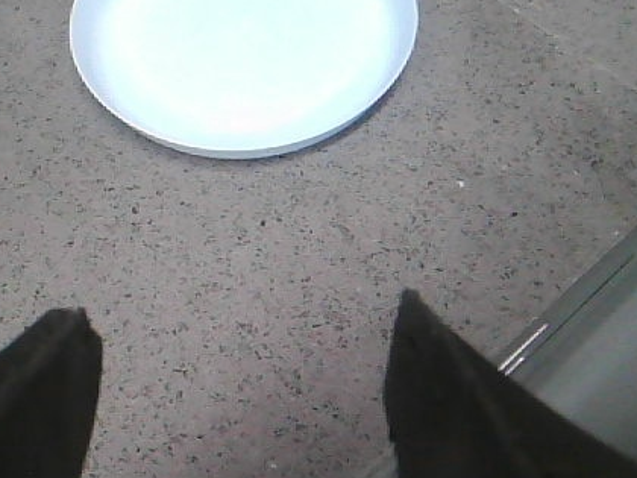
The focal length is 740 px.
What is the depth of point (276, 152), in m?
0.355
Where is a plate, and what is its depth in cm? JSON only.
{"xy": [240, 26], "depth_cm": 41.0}
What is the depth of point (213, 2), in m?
0.421
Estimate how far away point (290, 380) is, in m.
0.306
